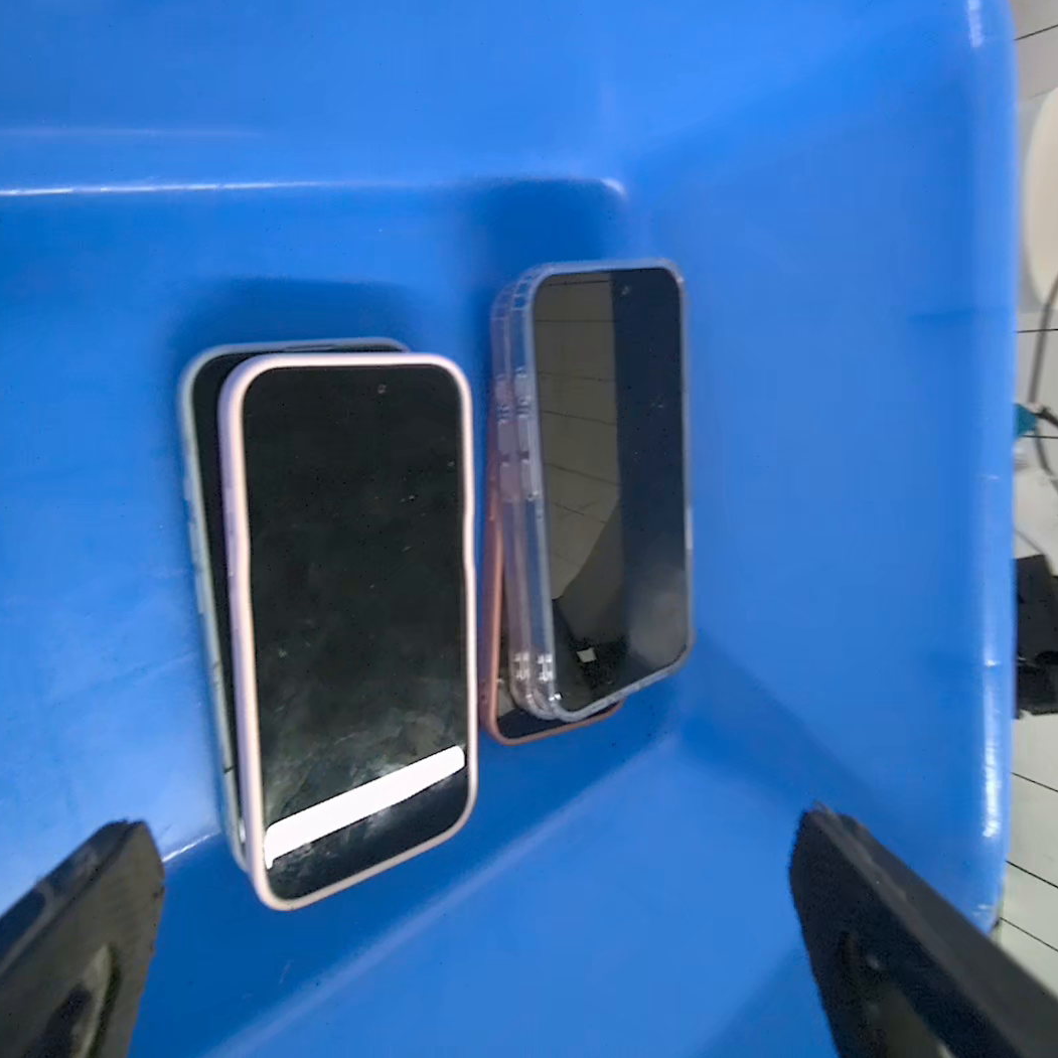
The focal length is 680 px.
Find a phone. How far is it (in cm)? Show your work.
Location: (345, 430)
Edge pixels: (343, 354), (363, 879)
Apparent size = sqrt((363 - 343)^2 + (879 - 354)^2) = 525 px
Actual size ≈ 14.8 cm
Depth = focal length * actual size / apparent size = 680 * 14.8 / 525 = 19.2 cm
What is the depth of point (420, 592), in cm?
20.3
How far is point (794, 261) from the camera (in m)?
0.237
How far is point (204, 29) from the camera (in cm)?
13.1
